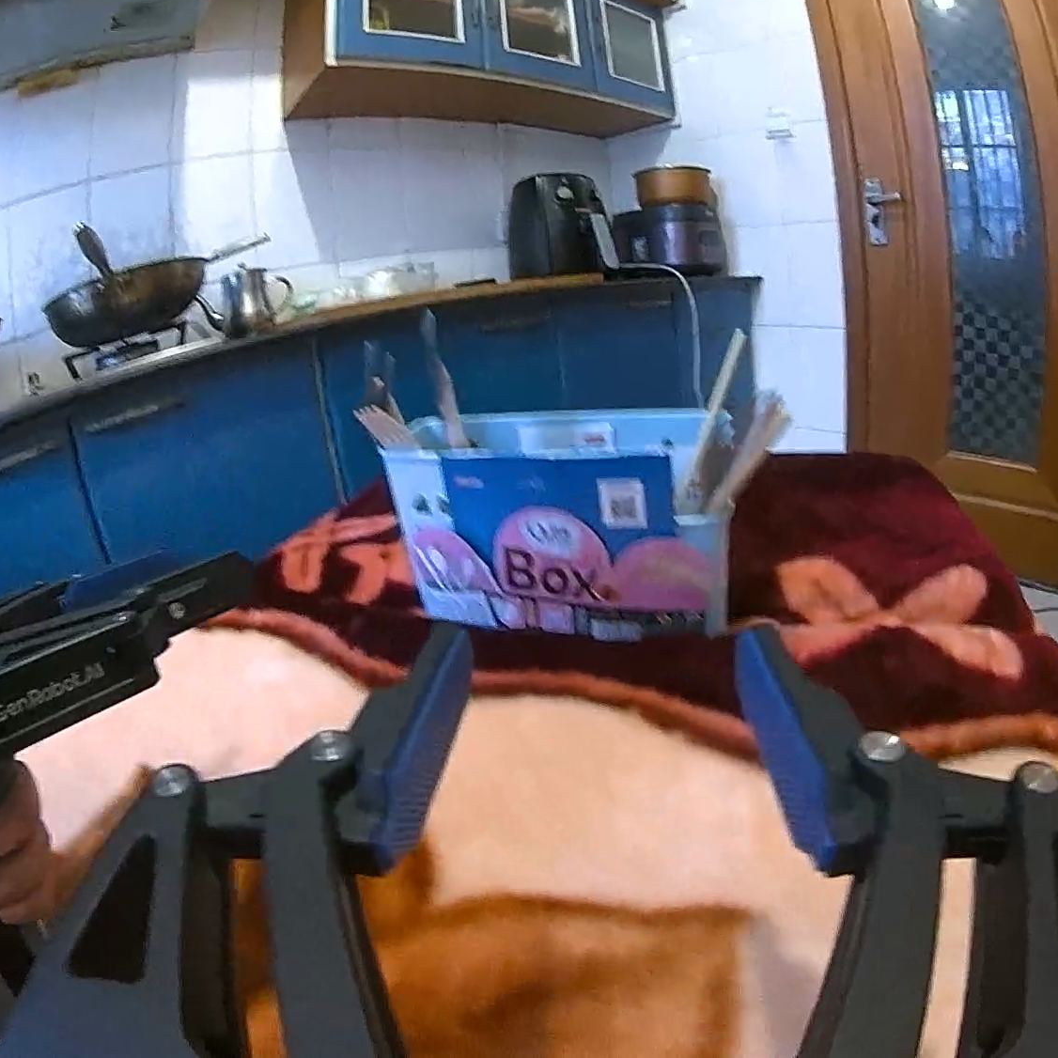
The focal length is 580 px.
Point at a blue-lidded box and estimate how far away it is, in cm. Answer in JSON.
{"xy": [550, 525], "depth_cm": 28.7}
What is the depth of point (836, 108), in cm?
119.6
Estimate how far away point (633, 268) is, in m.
1.425
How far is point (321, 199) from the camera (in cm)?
112.2
